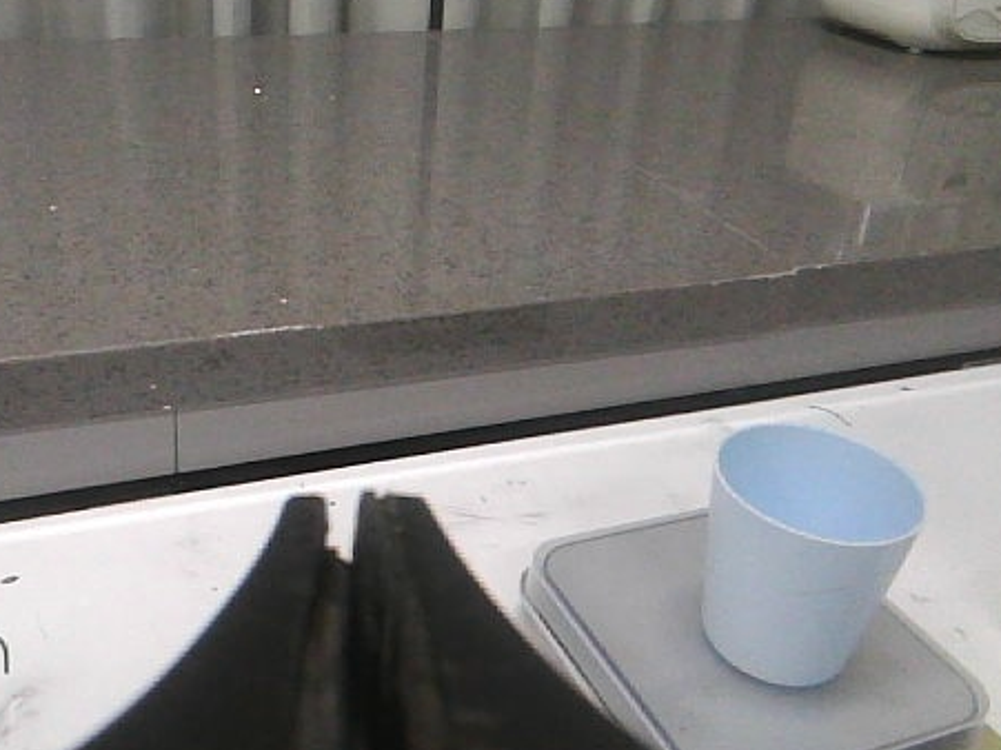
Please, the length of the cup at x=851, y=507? 10.1 centimetres
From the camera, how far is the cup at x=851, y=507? 42.9 centimetres
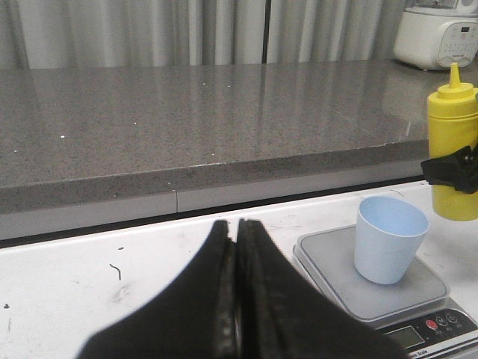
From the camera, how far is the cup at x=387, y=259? 40.7 centimetres
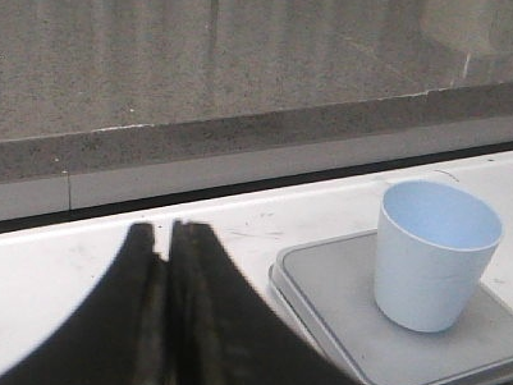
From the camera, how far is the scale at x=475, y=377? 40.9 centimetres
